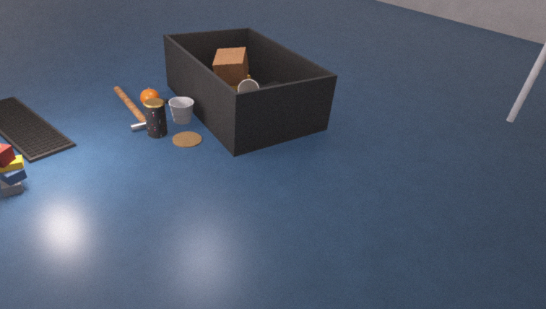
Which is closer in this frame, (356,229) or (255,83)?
(356,229)

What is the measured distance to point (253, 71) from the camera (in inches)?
65.78

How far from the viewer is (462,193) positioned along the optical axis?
109.8 centimetres

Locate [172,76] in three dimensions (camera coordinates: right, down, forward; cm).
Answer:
(-40.7, -32.0, 145.2)

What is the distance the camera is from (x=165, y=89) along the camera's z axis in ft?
4.972

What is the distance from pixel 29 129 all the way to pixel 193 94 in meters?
0.530

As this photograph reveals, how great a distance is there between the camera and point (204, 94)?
4.028 feet

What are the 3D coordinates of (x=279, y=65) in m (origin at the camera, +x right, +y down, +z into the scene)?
(0.025, -0.373, 1.481)

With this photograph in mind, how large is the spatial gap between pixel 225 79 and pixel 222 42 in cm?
24.5

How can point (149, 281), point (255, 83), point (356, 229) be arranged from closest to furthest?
point (149, 281) < point (356, 229) < point (255, 83)

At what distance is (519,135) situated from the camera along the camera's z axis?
1.452 metres

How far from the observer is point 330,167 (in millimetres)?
1152

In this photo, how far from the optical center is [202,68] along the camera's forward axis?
3.873ft

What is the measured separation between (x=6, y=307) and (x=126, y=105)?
83.5 centimetres

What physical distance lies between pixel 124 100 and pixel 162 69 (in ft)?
1.255

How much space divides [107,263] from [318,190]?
0.575m

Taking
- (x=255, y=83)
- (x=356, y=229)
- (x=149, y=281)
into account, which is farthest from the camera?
(x=255, y=83)

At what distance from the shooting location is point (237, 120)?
42.57 inches

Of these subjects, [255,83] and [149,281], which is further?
[255,83]

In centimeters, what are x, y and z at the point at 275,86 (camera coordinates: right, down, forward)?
(0.8, -20.9, 109.8)

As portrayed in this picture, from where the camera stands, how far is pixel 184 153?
1145 millimetres

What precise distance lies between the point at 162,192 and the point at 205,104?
382 millimetres
